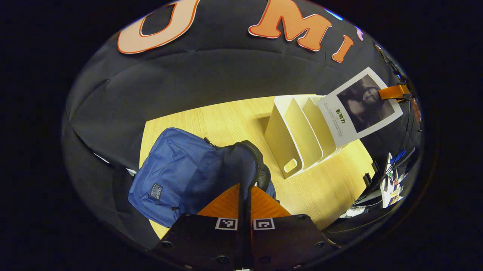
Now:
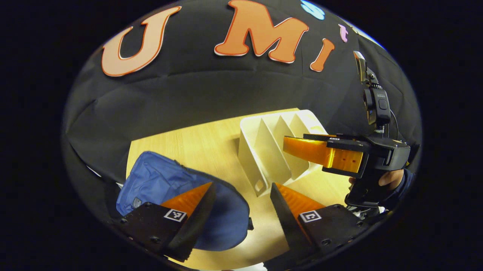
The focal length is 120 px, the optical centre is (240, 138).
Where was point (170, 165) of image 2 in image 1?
[198, 143]
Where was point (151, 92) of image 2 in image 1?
[174, 68]
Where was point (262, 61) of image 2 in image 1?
[291, 46]
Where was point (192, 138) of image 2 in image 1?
[215, 117]
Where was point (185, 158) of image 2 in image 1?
[209, 137]
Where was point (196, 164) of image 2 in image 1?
[220, 142]
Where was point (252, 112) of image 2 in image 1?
[275, 94]
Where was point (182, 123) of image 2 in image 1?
[204, 102]
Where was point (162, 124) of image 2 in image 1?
[183, 103]
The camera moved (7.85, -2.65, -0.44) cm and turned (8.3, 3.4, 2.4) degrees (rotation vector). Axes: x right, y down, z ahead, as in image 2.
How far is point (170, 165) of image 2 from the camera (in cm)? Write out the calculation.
Match in image 1: (198, 143)
Lens distortion: too large to triangulate
Estimated depth ≈ 34.0 cm
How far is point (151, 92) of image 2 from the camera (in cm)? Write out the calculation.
Match in image 1: (174, 68)
Lens distortion: too large to triangulate
Estimated depth ≈ 33.4 cm
